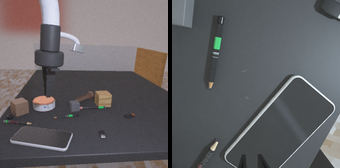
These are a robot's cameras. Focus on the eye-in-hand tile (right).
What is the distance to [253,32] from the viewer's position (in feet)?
0.73

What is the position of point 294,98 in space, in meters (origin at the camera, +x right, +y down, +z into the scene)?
(0.051, 0.019, 0.238)

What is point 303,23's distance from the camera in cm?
22.5

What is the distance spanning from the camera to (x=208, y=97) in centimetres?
23.6

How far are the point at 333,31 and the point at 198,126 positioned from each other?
0.714 feet

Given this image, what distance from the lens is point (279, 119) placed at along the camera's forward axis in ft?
0.80

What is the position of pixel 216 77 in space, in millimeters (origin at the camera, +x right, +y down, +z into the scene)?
(-52, -9, 231)

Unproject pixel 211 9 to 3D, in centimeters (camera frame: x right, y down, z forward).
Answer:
(-5.4, -8.9, 21.2)

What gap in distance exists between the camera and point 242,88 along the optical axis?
0.24 meters

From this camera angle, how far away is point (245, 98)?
241 mm

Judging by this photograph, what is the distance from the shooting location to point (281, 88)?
0.24 meters

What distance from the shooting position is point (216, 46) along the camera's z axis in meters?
0.21

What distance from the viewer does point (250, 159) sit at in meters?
0.25

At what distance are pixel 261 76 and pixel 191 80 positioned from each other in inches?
3.62
